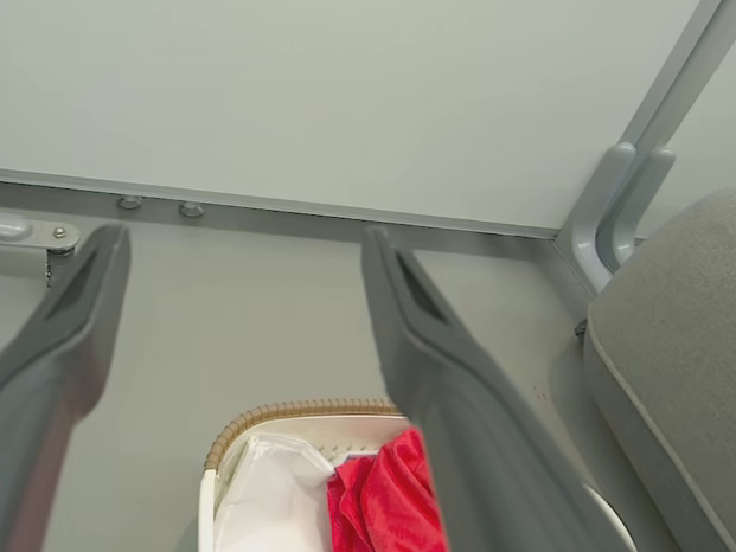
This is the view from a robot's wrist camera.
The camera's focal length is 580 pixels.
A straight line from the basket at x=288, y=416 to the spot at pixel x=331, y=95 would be 16in long.
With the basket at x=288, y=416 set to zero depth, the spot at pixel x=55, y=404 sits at -16in.
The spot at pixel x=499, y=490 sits 3in from the camera.
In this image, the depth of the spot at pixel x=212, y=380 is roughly 25in.
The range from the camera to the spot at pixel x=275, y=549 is 19in.
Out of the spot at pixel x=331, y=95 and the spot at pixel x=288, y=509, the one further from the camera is the spot at pixel x=331, y=95.
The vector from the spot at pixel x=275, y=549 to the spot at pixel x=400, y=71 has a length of 21in.
